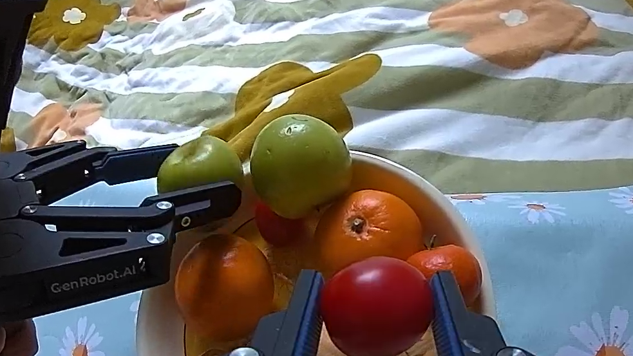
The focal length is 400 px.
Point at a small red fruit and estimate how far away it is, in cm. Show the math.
Pixel: (276, 224)
Edge pixels: (253, 218), (299, 238)
Span in the image = sqrt((299 - 253)^2 + (238 - 218)^2) = 50 px
Physical span: about 3.1 cm
Distance from the camera = focal length * physical span / span in the image = 400 * 3.1 / 50 = 24.8 cm
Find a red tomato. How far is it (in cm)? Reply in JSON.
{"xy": [379, 308], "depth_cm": 10.4}
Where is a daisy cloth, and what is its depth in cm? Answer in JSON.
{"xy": [630, 259], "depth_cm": 20.1}
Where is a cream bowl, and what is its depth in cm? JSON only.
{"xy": [437, 195], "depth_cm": 20.9}
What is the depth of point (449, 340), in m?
0.084
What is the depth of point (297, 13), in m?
0.734
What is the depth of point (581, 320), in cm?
19.0
